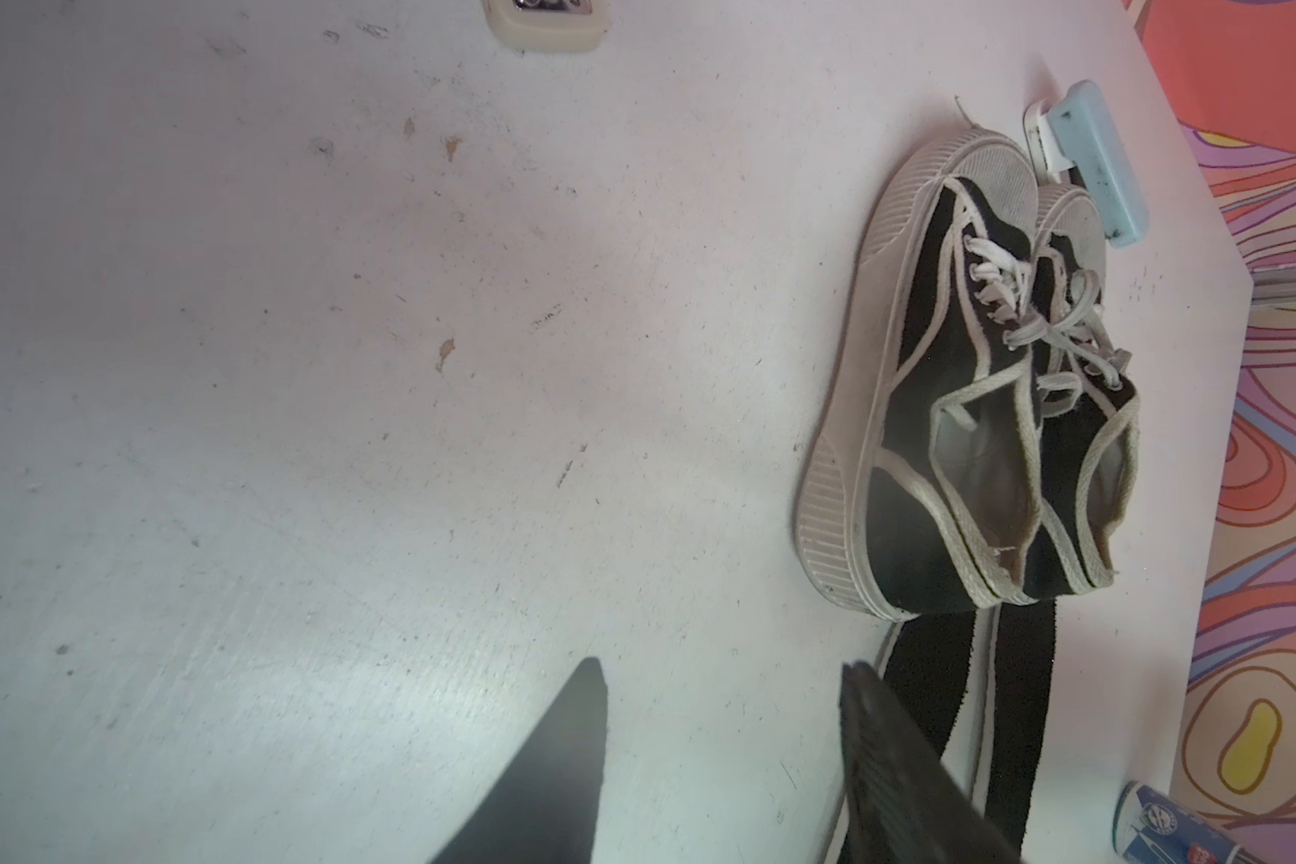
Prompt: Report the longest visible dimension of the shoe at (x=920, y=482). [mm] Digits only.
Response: 214

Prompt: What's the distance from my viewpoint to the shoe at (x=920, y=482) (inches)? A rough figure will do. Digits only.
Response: 8

